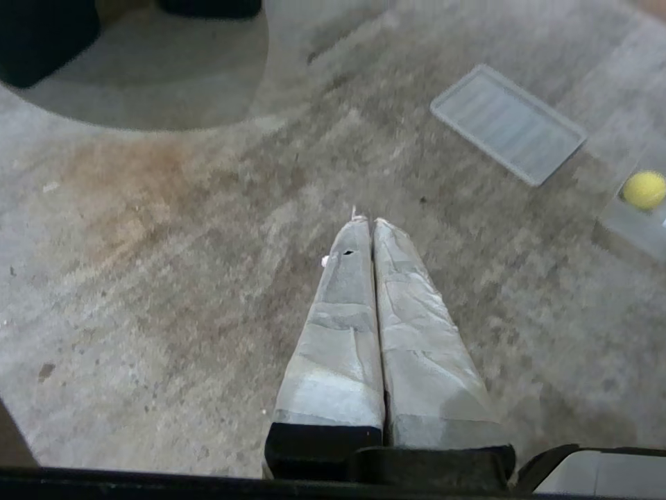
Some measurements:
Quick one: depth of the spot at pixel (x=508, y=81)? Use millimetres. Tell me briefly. The z-distance from the camera to the spot at pixel (x=508, y=81) is 969 millimetres.
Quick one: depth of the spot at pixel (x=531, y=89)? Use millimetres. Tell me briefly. The z-distance from the camera to the spot at pixel (x=531, y=89) is 971 millimetres.
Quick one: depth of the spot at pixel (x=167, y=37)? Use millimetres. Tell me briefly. The z-distance from the camera to the spot at pixel (x=167, y=37) is 1010 millimetres.
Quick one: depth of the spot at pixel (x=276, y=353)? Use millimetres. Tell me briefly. The z-distance from the camera to the spot at pixel (x=276, y=353) is 700 millimetres.
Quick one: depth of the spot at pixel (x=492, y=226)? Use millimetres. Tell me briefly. The z-distance from the camera to the spot at pixel (x=492, y=226) is 814 millimetres.
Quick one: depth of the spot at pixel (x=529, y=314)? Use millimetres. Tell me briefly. The z-distance from the camera to the spot at pixel (x=529, y=314) is 741 millimetres.
